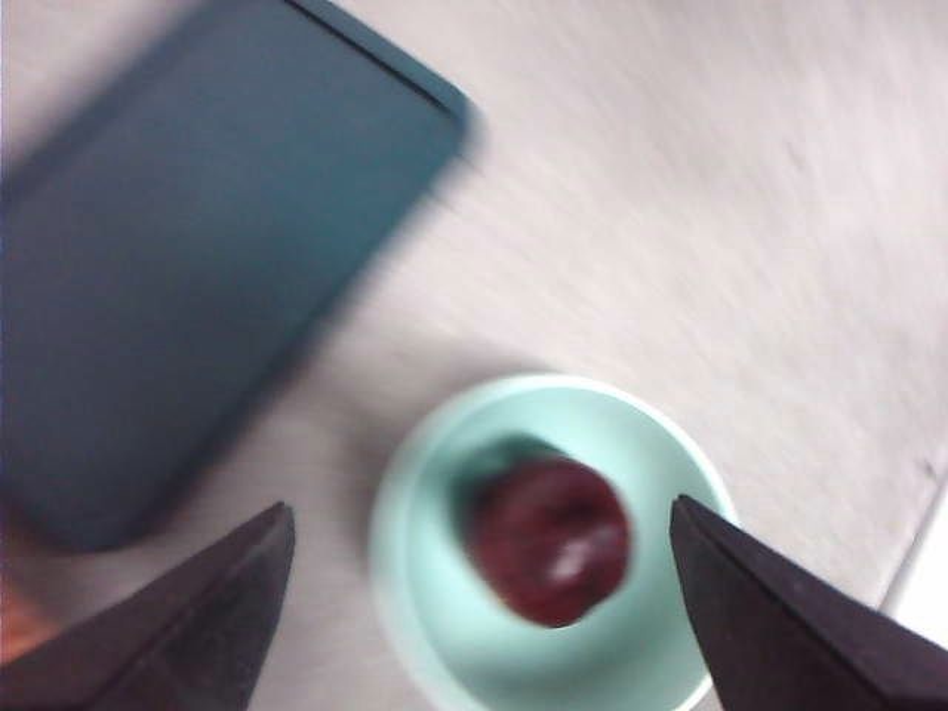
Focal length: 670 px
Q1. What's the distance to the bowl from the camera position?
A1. 257mm

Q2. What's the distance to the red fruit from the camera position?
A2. 226mm

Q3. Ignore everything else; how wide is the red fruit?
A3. 54mm

